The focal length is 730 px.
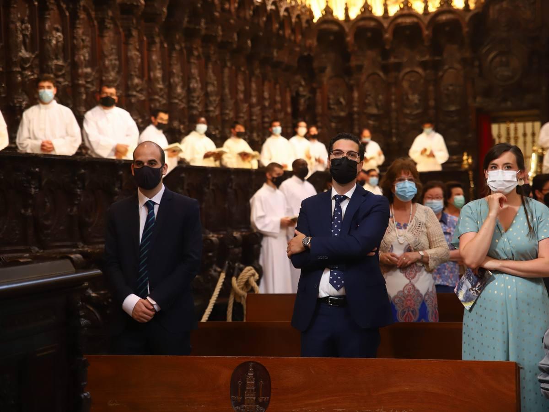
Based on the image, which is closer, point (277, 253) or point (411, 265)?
point (411, 265)

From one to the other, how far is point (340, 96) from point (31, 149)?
35.5 feet

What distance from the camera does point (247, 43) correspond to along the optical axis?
592 inches

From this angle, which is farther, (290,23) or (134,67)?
(290,23)

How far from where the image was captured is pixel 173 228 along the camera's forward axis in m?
3.96

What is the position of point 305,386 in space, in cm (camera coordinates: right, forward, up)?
(14, 329, -82)

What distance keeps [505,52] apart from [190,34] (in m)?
8.01

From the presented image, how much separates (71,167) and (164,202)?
346 cm

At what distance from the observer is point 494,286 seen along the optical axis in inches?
135

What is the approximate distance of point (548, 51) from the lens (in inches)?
659

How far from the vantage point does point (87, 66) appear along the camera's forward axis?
423 inches

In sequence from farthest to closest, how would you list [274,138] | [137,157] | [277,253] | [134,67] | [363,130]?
[363,130] → [274,138] → [134,67] → [277,253] → [137,157]

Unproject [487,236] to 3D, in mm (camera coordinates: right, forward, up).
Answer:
(999, 3394, -143)

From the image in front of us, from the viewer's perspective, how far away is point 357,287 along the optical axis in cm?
355

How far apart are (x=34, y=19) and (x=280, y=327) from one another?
6.88 m

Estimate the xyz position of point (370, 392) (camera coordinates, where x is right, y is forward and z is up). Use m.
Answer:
(0.43, 3.22, -0.83)

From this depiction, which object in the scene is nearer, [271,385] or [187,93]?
[271,385]

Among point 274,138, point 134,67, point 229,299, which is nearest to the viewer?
point 229,299

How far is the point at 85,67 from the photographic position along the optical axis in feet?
35.0

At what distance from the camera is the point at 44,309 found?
2.17 meters

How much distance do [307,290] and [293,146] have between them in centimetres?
1132

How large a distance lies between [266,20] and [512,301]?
13.1 metres

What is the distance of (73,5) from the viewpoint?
1064cm
